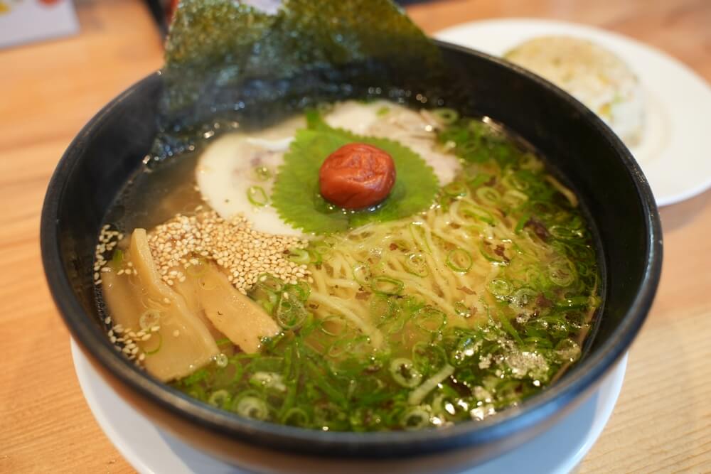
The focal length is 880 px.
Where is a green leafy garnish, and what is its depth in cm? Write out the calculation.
Location: (334, 218)
Edge pixels: (276, 180), (436, 185)
Size in pixels = √((436 − 276)² + (185 − 180)²) = 160 px
Actual size ≈ 5.9 cm
Depth = focal length × actual size ÷ size in pixels = 880 × 5.9 ÷ 160 = 32.5 cm
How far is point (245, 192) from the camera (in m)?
0.319
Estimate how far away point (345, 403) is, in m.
0.250
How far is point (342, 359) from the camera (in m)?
0.264
